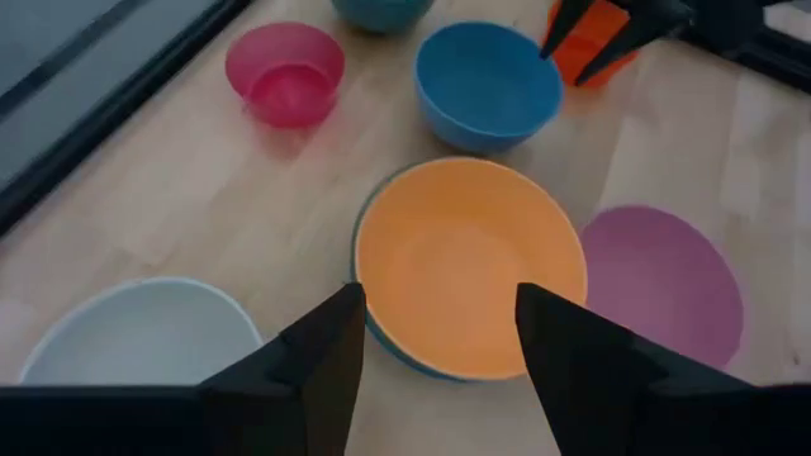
If someone looks at a mirrored copy of this photo, which side, left or right, should they search for the white bowl at 161,331?
Right.
Which side should I shove the white bowl at 161,331 from, left or right, so it slides out of the frame across the more distant side edge?
Left.
